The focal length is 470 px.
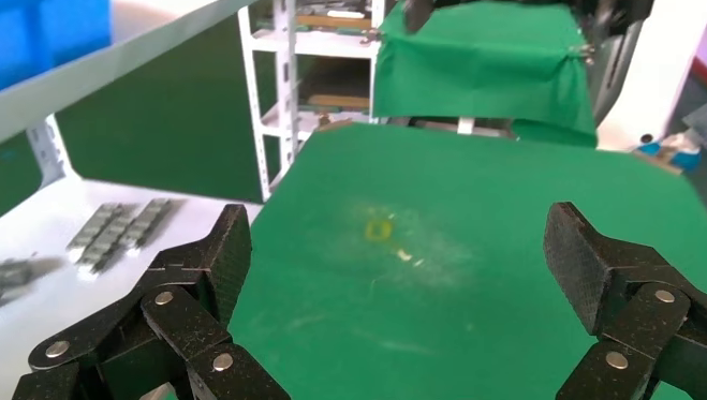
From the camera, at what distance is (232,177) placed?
2.244m

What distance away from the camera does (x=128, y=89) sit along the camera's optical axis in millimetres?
3030

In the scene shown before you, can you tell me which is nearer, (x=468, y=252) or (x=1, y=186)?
(x=468, y=252)

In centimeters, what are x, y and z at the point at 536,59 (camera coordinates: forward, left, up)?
(133.9, -53.8, 41.2)

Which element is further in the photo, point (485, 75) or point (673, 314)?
point (485, 75)

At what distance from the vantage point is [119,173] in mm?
2268

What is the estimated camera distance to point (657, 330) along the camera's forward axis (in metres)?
0.092

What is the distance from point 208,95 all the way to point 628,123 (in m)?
2.366

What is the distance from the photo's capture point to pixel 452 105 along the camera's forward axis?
1522mm

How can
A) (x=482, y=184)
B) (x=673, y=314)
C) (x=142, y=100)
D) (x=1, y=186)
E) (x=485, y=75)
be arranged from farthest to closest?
(x=142, y=100)
(x=1, y=186)
(x=485, y=75)
(x=482, y=184)
(x=673, y=314)

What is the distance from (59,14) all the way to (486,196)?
540 millimetres

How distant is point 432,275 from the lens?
1.736 feet

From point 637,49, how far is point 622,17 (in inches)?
77.84

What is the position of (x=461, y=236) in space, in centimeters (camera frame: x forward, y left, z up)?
(58.4, -13.6, -4.5)

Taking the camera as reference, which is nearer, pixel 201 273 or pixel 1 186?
pixel 201 273

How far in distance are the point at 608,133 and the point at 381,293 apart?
198.3cm

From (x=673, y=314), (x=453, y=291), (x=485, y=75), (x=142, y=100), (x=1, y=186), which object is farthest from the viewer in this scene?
(x=142, y=100)

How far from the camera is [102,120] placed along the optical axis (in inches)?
105.75

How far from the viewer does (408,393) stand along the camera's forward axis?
15.99 inches

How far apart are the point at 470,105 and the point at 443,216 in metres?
0.982

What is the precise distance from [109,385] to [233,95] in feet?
10.027

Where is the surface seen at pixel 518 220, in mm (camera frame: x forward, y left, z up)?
(616, -220, -27)

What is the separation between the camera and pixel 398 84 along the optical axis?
4.886 feet
